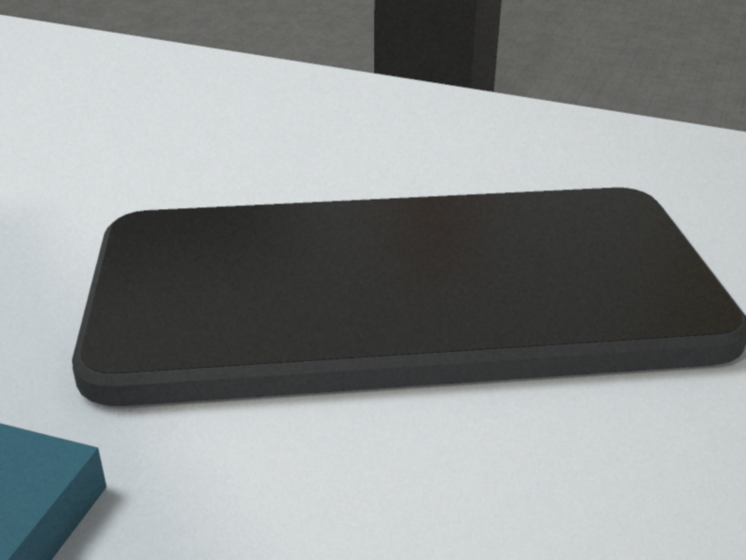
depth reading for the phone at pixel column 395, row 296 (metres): 0.20
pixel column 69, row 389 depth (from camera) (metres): 0.19
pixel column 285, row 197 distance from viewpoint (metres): 0.26
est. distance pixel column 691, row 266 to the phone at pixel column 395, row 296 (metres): 0.07
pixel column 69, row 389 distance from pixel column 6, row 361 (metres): 0.02
